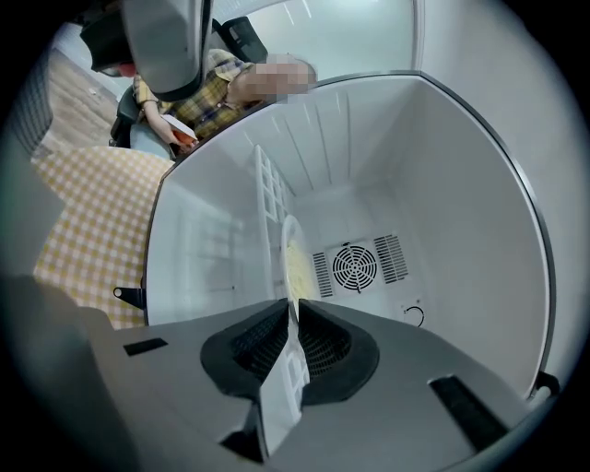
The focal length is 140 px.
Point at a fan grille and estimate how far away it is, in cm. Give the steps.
Position in the image: (355, 267)
Edges: (339, 283), (370, 252)
Size in pixels = sqrt((370 - 339)^2 + (283 - 252)^2) = 44 px
Real size ≈ 8.2 cm
Distance = focal length * real size / size in pixels = 140 * 8.2 / 44 = 26.1 cm
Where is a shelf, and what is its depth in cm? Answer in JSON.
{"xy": [267, 199], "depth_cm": 15.1}
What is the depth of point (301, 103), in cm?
12.4
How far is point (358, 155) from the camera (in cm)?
20.8
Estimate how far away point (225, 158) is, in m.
0.176
